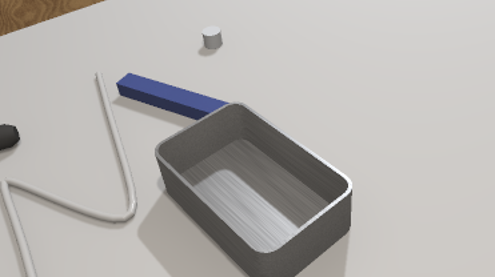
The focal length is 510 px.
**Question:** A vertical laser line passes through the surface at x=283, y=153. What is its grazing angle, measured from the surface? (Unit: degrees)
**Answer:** 0 deg

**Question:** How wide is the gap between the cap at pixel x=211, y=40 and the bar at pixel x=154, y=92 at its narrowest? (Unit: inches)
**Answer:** 3.1in

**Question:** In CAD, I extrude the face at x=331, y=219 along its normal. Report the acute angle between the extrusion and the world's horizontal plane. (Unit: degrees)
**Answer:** 0 deg

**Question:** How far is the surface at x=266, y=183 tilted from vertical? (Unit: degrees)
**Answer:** 90 deg

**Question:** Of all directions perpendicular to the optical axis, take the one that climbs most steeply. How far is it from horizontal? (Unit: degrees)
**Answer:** 47 deg

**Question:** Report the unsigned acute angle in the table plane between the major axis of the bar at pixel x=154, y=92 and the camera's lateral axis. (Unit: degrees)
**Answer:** 31 deg

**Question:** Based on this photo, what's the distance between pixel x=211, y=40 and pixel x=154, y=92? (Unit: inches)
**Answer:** 3.7in

